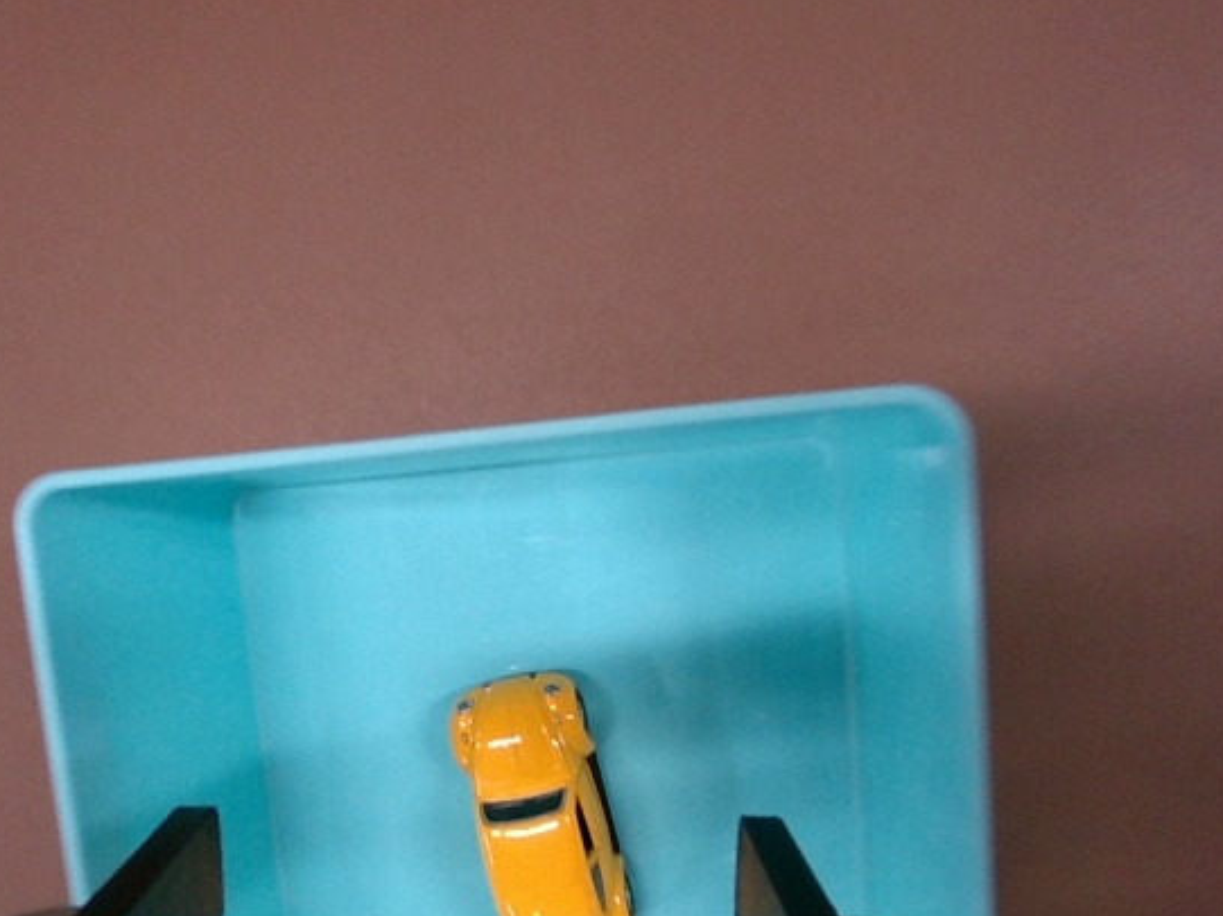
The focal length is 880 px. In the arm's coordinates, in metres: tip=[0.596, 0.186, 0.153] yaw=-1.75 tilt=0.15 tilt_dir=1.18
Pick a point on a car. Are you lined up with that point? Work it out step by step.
Car: at (521, 740)
Spot straight below the gripper: (568, 691)
Offset right in the picture ≈ -0.016 m
Offset up in the picture ≈ -0.014 m
Picture right, in the arm's axes = (cos(yaw), sin(yaw)) = (cos(-1.75), sin(-1.75)) = (-0.178, -0.984)
Picture up, in the arm's axes = (-sin(yaw), cos(yaw)) = (0.984, -0.178)
Move = offset right × picture right + offset up × picture up = -0.016 × (-0.178, -0.984) + (-0.014) × (0.984, -0.178) = (-0.011, 0.018) m
Goal = tip + move = (0.596, 0.186) + (-0.011, 0.018) = (0.585, 0.204) m
Length of the move = √((-0.011)² + 0.018²) = 0.021 m
Lined up (within 0.02 m)? 0.021 ≥ 0.02, so no
